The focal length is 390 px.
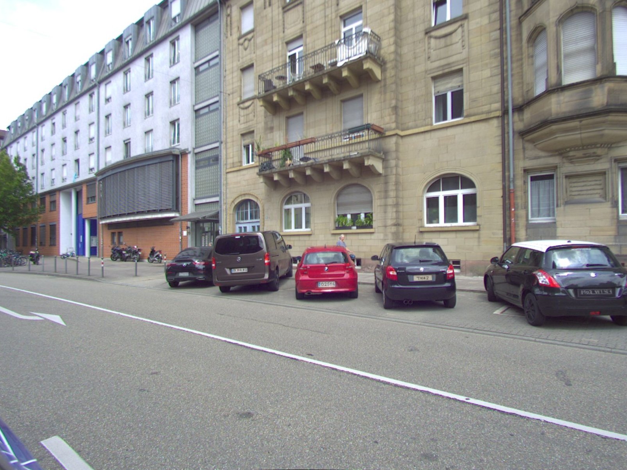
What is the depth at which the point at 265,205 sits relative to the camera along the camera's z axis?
20165mm

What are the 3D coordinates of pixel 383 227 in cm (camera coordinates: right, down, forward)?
(274, -29, 1547)

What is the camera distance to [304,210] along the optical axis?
2289 cm

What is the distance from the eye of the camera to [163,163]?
26.1 meters

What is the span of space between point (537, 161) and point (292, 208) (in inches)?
414

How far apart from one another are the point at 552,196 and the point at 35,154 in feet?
180

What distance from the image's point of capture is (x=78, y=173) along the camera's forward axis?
38982 mm

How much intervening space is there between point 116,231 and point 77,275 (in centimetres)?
1288

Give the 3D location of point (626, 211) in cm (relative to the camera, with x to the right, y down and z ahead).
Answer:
(896, -66, 1136)

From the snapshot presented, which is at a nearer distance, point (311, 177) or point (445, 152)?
point (445, 152)

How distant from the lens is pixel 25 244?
50052mm

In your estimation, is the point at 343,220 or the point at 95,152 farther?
the point at 95,152

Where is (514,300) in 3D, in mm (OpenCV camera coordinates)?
(4428, 1402, 8687)

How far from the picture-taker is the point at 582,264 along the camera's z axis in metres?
6.74

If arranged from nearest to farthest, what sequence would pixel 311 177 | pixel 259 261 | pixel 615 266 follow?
pixel 615 266
pixel 259 261
pixel 311 177

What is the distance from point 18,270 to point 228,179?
15.5m

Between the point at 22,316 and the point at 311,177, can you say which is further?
the point at 311,177

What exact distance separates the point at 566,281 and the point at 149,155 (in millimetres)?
25705

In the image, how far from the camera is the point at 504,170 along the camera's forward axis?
13028 millimetres

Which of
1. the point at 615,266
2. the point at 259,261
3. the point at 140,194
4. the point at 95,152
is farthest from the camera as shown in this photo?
the point at 95,152

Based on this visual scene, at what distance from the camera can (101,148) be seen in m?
34.5

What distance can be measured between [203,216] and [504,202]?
1559cm

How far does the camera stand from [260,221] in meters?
20.7
